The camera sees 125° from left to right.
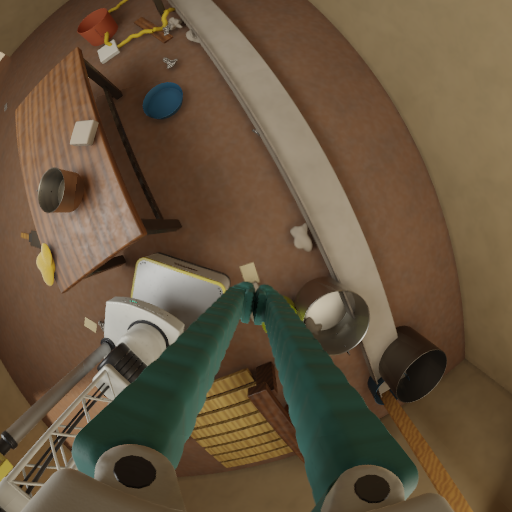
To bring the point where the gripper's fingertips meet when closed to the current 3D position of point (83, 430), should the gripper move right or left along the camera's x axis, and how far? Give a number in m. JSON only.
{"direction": "left", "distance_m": 0.043}

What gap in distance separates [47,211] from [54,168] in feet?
0.574

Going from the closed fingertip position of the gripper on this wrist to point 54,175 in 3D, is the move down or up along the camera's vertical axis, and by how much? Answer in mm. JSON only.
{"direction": "up", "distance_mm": 402}

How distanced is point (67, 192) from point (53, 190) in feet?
0.623

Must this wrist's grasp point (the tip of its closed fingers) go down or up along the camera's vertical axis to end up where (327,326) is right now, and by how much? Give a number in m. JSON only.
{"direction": "down", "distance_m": 0.415}

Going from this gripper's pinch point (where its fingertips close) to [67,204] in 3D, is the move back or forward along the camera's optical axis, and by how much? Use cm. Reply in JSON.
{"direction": "forward", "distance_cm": 41.2}

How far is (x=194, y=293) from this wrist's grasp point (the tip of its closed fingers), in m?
0.937

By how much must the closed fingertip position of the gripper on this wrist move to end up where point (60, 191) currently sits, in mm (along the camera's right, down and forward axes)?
(-879, -350, 477)

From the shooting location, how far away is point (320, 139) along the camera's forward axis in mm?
1317

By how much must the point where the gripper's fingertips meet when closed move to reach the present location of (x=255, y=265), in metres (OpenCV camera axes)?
(0.000, -0.001, 1.136)

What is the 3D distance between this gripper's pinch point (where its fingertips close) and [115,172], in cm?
82.9

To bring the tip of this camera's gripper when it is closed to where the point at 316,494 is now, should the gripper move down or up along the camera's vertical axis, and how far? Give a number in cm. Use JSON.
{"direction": "down", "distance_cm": 2.2}

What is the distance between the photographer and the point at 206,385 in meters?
0.101

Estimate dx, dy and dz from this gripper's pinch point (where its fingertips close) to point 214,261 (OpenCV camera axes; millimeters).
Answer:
(-253, -25, 1133)

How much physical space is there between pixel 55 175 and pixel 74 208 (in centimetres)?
18.3

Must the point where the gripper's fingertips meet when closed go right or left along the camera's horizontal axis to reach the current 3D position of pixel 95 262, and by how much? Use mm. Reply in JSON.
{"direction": "left", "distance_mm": 668}

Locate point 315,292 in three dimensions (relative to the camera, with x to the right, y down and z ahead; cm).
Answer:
(31.9, 19.6, 122.6)

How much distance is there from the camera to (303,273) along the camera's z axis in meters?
1.439

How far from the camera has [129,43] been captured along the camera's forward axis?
1.173 metres

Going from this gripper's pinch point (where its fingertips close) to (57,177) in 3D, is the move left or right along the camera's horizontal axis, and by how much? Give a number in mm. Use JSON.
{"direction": "left", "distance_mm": 863}
